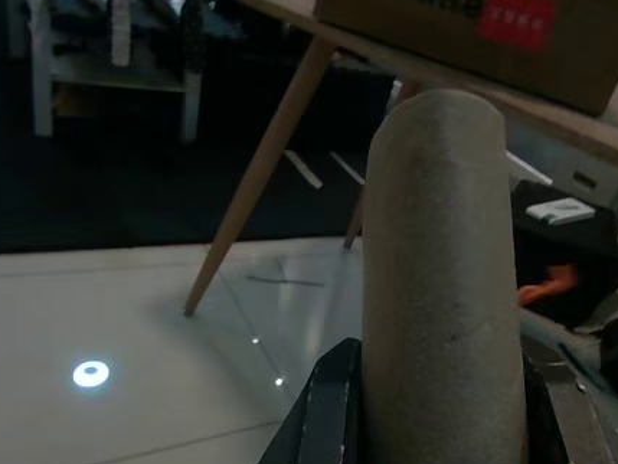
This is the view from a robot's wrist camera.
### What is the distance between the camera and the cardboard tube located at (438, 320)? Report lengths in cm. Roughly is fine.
approx. 8 cm

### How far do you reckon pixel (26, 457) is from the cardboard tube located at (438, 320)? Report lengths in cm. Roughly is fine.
approx. 98 cm

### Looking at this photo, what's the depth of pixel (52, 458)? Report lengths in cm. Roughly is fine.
approx. 90 cm

